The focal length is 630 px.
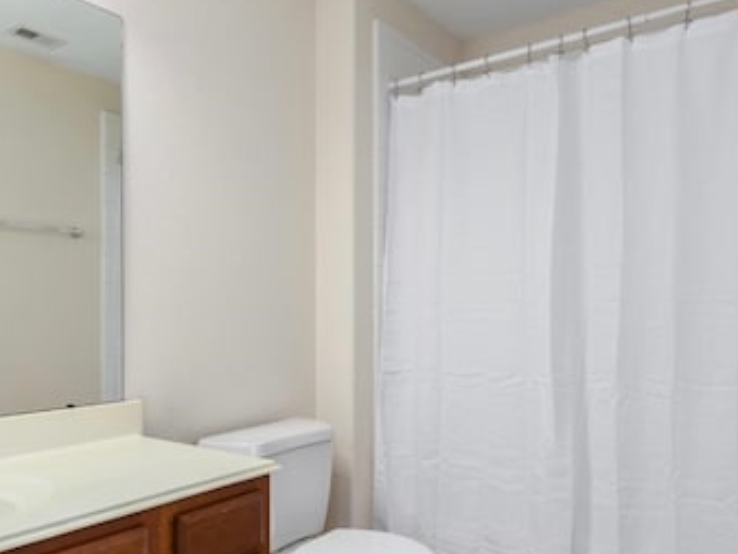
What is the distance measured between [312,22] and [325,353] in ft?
4.16

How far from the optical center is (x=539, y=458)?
209 cm

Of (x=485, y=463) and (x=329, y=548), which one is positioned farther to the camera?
(x=485, y=463)

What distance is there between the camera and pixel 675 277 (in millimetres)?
1918

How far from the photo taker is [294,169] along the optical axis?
2.37m

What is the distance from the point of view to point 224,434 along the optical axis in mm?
1962

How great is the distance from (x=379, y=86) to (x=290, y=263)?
79cm

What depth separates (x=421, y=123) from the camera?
8.16 ft

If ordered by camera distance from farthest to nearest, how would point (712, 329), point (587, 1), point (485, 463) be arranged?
point (587, 1) > point (485, 463) > point (712, 329)

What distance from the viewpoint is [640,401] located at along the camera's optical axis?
1.96 meters

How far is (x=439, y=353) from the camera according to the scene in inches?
92.8

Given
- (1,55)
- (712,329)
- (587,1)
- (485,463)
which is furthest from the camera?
(587,1)

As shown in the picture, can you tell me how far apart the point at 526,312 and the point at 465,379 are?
1.11ft

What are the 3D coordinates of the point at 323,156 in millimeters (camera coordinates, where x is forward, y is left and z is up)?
(2470, 183, 459)

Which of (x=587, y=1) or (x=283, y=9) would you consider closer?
(x=283, y=9)

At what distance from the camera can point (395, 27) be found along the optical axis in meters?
2.64

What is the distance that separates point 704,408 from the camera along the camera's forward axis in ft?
6.08

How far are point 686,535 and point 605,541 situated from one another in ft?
0.80

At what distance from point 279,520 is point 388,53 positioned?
1815 millimetres

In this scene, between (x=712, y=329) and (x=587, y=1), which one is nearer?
(x=712, y=329)

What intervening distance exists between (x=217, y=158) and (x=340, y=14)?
2.67 ft

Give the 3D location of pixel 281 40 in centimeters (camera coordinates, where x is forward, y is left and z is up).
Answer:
(233, 32, 84)

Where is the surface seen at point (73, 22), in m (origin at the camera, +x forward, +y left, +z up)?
(1.69, 0.78, 0.67)
